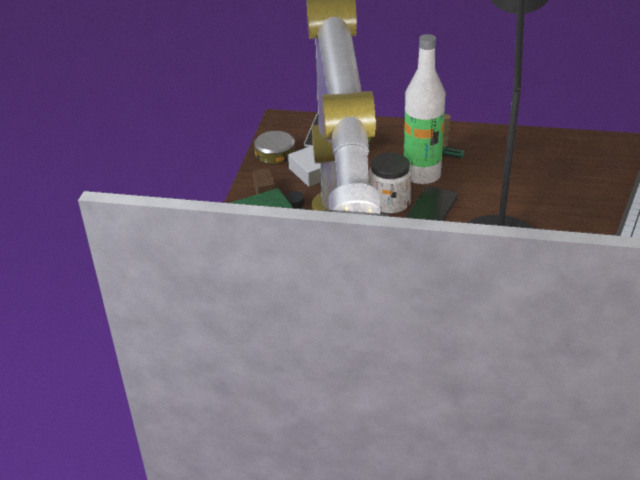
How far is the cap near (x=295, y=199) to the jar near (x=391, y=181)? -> 0.6ft.
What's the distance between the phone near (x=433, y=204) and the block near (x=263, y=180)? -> 1.1ft.
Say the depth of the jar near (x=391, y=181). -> 5.6ft.
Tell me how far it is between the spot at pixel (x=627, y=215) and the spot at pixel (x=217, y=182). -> 6.8ft.
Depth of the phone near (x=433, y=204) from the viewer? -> 5.8ft.
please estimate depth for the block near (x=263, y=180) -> 5.9ft.
